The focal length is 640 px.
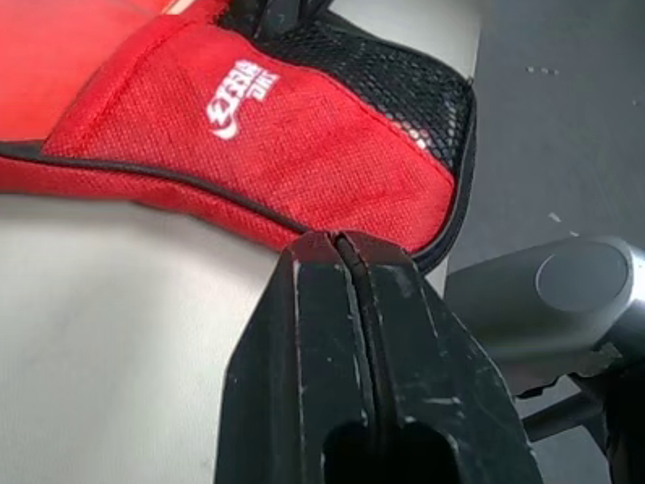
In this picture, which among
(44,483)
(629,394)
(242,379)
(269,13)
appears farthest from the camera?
(629,394)

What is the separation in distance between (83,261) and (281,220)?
0.06 meters

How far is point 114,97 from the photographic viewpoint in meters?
0.19

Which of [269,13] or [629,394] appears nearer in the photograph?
[269,13]

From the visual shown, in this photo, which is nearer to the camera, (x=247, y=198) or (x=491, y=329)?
(x=247, y=198)

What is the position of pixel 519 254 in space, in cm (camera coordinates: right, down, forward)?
(12.9, 0.8, 43.1)

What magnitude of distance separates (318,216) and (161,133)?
0.05 meters

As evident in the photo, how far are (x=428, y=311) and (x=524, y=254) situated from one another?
1.232ft

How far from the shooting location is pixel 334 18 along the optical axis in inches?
10.06

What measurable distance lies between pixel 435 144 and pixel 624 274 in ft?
0.68

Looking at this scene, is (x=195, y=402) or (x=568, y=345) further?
(x=568, y=345)

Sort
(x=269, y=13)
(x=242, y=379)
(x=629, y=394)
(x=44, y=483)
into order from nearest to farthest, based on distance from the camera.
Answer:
(x=242, y=379) → (x=44, y=483) → (x=269, y=13) → (x=629, y=394)

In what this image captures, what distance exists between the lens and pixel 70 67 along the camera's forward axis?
0.20m

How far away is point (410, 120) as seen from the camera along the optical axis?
0.22m

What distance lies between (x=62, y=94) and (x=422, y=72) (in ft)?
0.43

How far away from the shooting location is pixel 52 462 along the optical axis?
154 mm

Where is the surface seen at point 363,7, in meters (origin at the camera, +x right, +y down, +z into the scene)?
(0.018, -0.103, 0.275)

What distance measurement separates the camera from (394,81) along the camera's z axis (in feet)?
0.76

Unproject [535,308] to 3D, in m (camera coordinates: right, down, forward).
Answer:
(0.131, 0.041, 0.408)

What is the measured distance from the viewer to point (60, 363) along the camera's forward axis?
0.540ft

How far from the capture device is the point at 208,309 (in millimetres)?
183

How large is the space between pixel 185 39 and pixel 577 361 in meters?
0.30

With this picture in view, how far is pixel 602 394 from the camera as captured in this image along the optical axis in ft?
1.28
